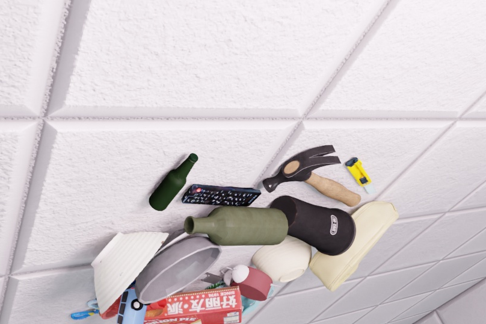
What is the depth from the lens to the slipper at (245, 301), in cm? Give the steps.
Edge pixels: (205, 288), (273, 293)
Physical span across the view ≈ 18.1 cm
Apparent span = √((273 - 205)² + (293 - 288)²) = 68 px
Focal length ≈ 550 px
Depth = focal length · physical span / apparent span = 550 · 18.1 / 68 = 146.4 cm
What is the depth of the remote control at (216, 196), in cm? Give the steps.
Edge pixels: (184, 193), (256, 198)
Physical span across the view ≈ 12.8 cm
Apparent span = √((256 - 184)² + (198 - 193)²) = 72 px
Depth = focal length · physical span / apparent span = 550 · 12.8 / 72 = 97.8 cm
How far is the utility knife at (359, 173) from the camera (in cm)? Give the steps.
Edge pixels: (350, 158), (372, 193)
Physical span across the view ≈ 8.6 cm
Apparent span = √((372 - 350)² + (193 - 158)²) = 41 px
Depth = focal length · physical span / apparent span = 550 · 8.6 / 41 = 115.4 cm
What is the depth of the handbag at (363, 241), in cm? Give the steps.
Edge pixels: (391, 203), (319, 279)
Physical span across the view ≈ 25.0 cm
Apparent span = √((391 - 319)² + (279 - 203)²) = 105 px
Depth = focal length · physical span / apparent span = 550 · 25.0 / 105 = 131.0 cm
